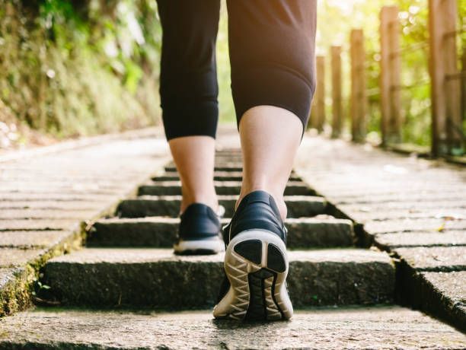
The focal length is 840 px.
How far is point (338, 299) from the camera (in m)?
1.737
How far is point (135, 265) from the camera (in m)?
1.744
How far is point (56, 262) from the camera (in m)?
1.725
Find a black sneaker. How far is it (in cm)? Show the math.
Position in the image: (254, 262)
Edges: (253, 319), (257, 191)
Size in pixels = √((257 - 253)² + (319 - 191)²) = 128 px
Actual size ≈ 20.9 cm
Depth = focal length × actual size / size in pixels = 840 × 20.9 / 128 = 137.2 cm
